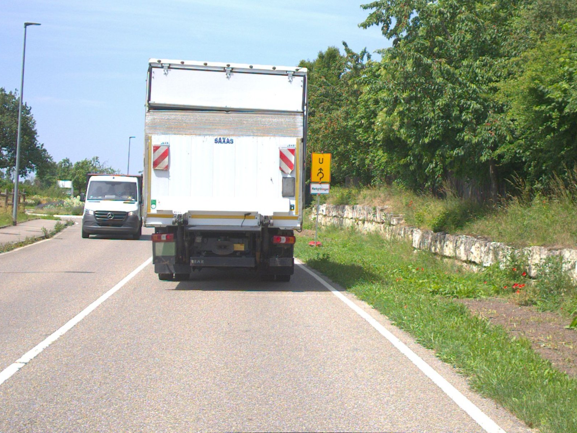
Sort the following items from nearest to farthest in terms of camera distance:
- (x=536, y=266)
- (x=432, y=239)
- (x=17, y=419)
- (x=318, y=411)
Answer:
(x=17, y=419) → (x=318, y=411) → (x=536, y=266) → (x=432, y=239)

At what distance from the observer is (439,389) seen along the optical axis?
9905 millimetres

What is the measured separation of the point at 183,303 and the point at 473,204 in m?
15.7

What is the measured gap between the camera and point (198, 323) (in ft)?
49.0

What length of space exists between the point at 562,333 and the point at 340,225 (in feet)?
125

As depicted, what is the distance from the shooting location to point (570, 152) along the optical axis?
2447 cm

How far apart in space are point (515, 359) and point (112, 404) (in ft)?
12.5

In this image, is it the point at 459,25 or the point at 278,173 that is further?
the point at 459,25

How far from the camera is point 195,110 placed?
19.6m

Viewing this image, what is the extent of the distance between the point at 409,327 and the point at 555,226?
8.43m

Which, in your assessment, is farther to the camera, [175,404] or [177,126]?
[177,126]

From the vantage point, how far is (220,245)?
63.9 feet

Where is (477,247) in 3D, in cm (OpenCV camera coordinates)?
(403, 66, 2635)

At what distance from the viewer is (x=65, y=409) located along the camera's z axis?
8.92 meters

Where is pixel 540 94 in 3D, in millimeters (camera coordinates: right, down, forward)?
(4818, -2314, 23581)

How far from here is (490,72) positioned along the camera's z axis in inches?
1074

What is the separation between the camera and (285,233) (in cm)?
2159

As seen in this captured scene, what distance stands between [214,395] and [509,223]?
18.1 m

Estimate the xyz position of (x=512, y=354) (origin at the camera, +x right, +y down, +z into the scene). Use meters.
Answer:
(2.07, 1.27, 11.39)

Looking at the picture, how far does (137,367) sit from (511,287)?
1148 centimetres

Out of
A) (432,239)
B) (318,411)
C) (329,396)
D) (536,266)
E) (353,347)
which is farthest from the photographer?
(432,239)

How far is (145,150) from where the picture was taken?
19070mm

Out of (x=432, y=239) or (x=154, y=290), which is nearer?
(x=154, y=290)
